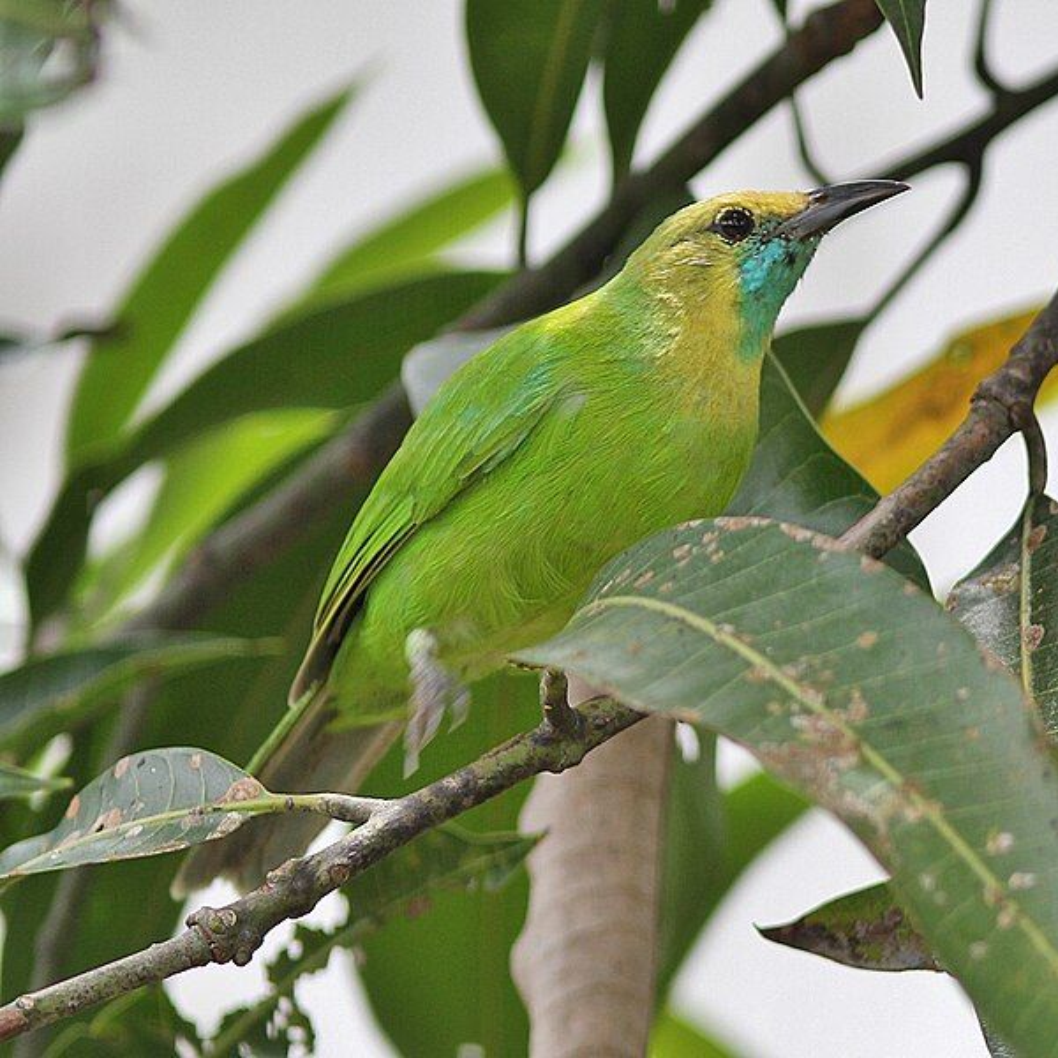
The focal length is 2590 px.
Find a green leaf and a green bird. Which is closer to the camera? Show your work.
Green leaf: at (258, 385), depth ≈ 49.9 cm
Green bird: at (538, 492), depth ≈ 41.7 cm
Comparison: 41.7 < 49.9
Closer: green bird
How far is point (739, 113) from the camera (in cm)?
45.1
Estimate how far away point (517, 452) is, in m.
0.427
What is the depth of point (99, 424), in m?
0.577
